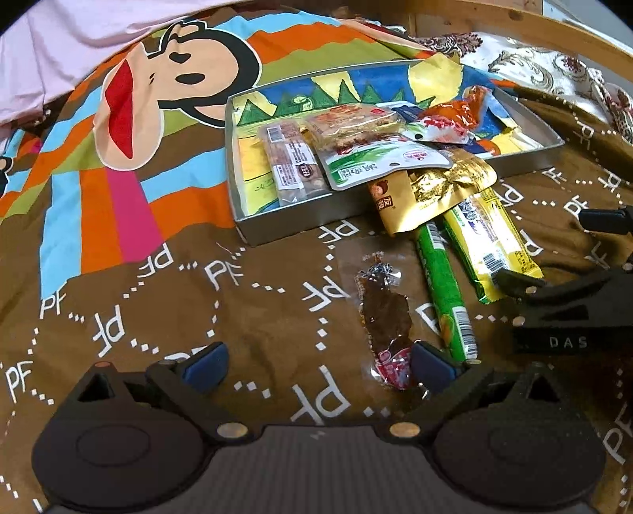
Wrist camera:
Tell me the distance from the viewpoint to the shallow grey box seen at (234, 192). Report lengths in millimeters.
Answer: 238 mm
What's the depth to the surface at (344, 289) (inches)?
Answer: 7.4 in
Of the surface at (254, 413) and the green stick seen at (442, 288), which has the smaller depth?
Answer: The surface at (254, 413)
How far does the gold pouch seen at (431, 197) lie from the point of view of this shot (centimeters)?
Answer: 19.3 cm
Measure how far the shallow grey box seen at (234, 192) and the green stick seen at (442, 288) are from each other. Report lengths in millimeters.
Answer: 181 mm
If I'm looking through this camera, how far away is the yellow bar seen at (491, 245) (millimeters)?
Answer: 180 mm
